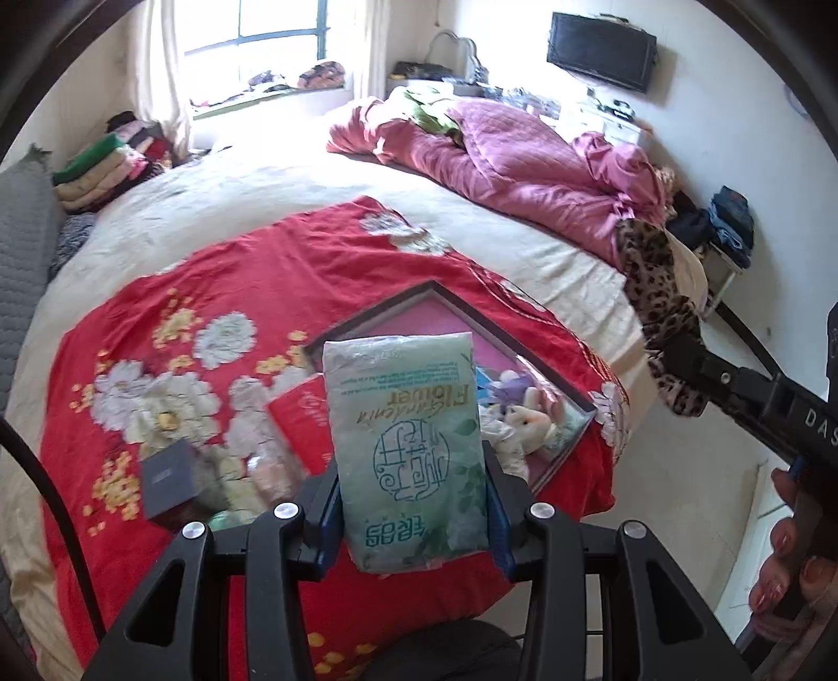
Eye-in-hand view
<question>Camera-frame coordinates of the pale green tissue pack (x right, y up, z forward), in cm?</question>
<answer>[-0.3, -2.3, 9.2]</answer>
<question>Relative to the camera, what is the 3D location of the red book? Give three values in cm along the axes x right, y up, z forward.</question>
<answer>[-9.5, -4.6, 26.1]</answer>
